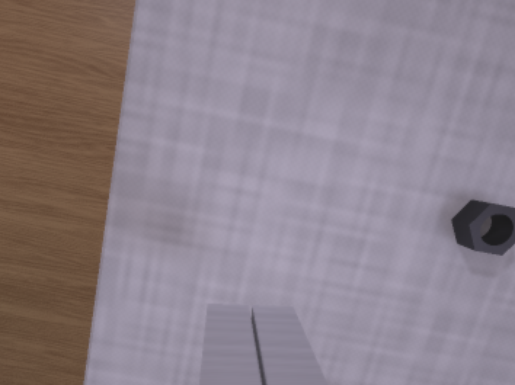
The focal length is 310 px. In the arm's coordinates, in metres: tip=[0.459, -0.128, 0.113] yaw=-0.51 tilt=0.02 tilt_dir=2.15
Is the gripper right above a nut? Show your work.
Nut: at (498, 231)
Where the gripper would land: (242, 271)
Gap right in the picture ≈ 0.103 m
Gap up in the picture ≈ 0.023 m
Picture right, in the arm's axes = (cos(yaw), sin(yaw)) = (cos(-0.51), sin(-0.51)) = (0.873, -0.488)
Picture up, in the arm's axes = (-sin(yaw), cos(yaw)) = (0.488, 0.873)
Move = gap right × picture right + gap up × picture up = 0.103 × (0.873, -0.488) + 0.023 × (0.488, 0.873) = (0.101, -0.030) m
New position = tip + move = (0.459, -0.128) + (0.101, -0.030) = (0.560, -0.158) m
Length of the move = √(0.101² + (-0.030)²) = 0.105 m
Lined up (within 0.02 m)? 0.105 ≥ 0.02, so no
